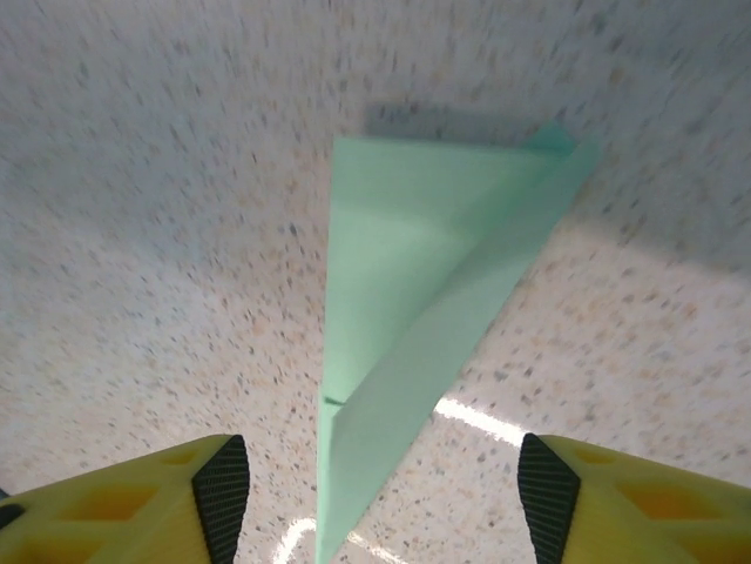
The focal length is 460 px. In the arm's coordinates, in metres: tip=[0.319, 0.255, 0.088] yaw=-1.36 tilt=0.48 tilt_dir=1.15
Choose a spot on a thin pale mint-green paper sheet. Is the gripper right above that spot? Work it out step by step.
Thin pale mint-green paper sheet: pixel (439, 226)
Spot straight below the gripper: (469, 345)
Gap right in the picture ~ -0.011 m
Gap up in the picture ~ 0.042 m
Picture right, in the arm's axes = (cos(yaw), sin(yaw)) = (cos(-1.36), sin(-1.36)) = (0.209, -0.978)
Picture up, in the arm's axes = (-sin(yaw), cos(yaw)) = (0.978, 0.209)
Move = gap right * picture right + gap up * picture up = -0.011 * (0.209, -0.978) + 0.042 * (0.978, 0.209) = (0.039, 0.020) m
New position = tip + move = (0.319, 0.255) + (0.039, 0.020) = (0.358, 0.275) m
Distance to move = sqrt(0.039**2 + 0.020**2) = 0.044 m
Lined up (within 0.02 m)? 0.044 >= 0.02, so no
